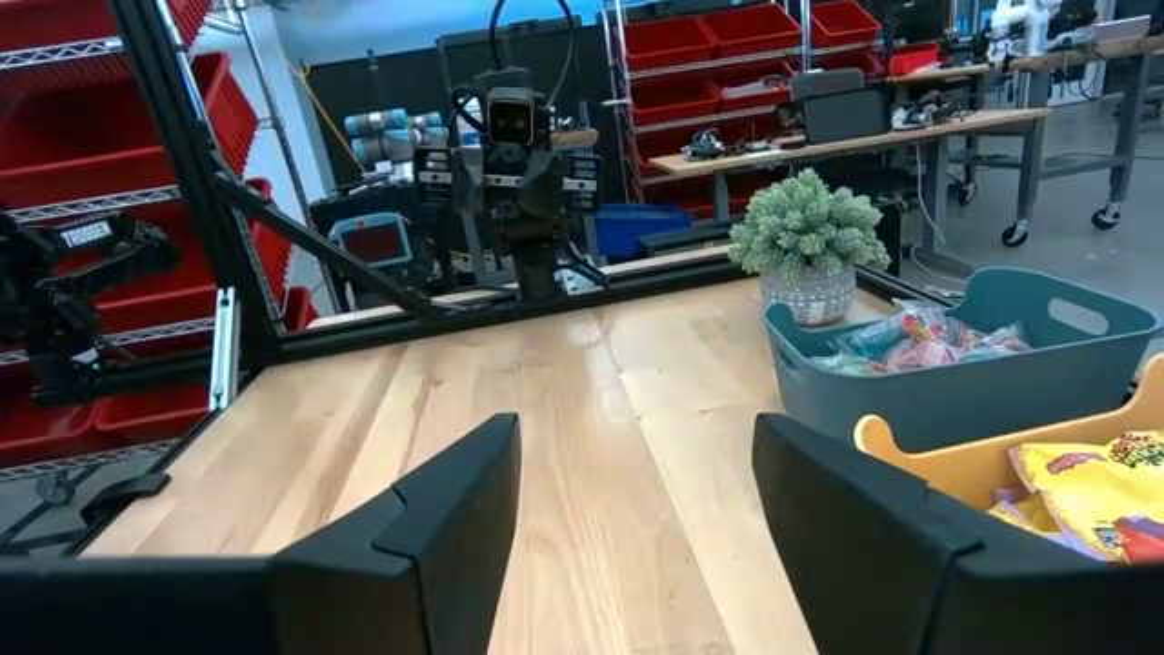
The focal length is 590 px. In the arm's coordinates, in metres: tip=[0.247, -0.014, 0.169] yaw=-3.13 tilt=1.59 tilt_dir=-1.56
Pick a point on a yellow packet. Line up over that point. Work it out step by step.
Yellow packet: pixel (1097, 483)
Going straight down, the gripper lands: below the image
Offset right in the image ≈ 0.205 m
Offset up in the image ≈ 0.135 m
Image right, in the arm's axes = (cos(yaw), sin(yaw)) = (cos(-3.13), sin(-3.13)) = (-1.000, -0.012)
Image up, in the arm's axes = (-sin(yaw), cos(yaw)) = (0.012, -1.000)
Move = offset right × image right + offset up × image up = 0.205 × (-1.000, -0.012) + 0.135 × (0.012, -1.000) = (-0.203, -0.137) m
Goal = tip + move = (0.247, -0.014) + (-0.203, -0.137) = (0.044, -0.151) m
Distance to move = √((-0.203)² + (-0.137)²) = 0.245 m
Lined up already (within 0.02 m)? 0.245 ≥ 0.02, so no
